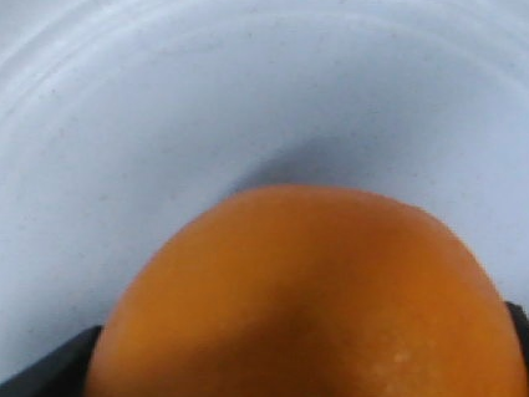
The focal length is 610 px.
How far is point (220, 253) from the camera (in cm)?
9.1
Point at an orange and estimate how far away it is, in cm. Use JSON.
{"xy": [330, 304], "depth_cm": 8.3}
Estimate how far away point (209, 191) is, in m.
0.15
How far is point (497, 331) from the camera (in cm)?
9.5
